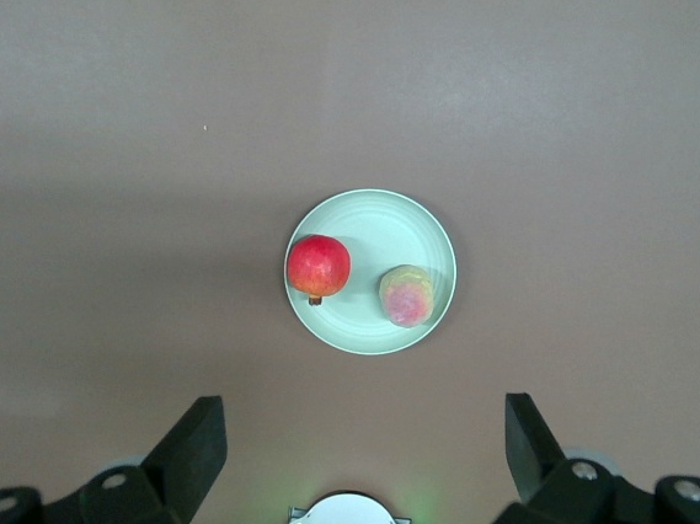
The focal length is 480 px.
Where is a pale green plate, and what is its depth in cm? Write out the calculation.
Position in the image: (386, 231)
Edge pixels: (370, 190), (370, 354)
Apparent span = 354 − 190 = 164 px
Physical span ≈ 22.2 cm
Distance = focal length × physical span / apparent span = 480 × 22.2 / 164 = 65.0 cm
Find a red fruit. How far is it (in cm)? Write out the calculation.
Position in the image: (318, 260)
Edge pixels: (296, 243), (340, 289)
Apparent span = √((340 − 296)² + (289 − 243)²) = 64 px
Physical span ≈ 7.9 cm
Distance = focal length × physical span / apparent span = 480 × 7.9 / 64 = 59.2 cm
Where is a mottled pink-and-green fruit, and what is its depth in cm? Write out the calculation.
Position in the image: (406, 287)
Edge pixels: (405, 266), (405, 326)
Apparent span = 326 − 266 = 60 px
Physical span ≈ 7.6 cm
Distance = focal length × physical span / apparent span = 480 × 7.6 / 60 = 60.8 cm
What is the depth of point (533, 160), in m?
0.616
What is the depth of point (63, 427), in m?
0.679
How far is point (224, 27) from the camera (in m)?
0.583
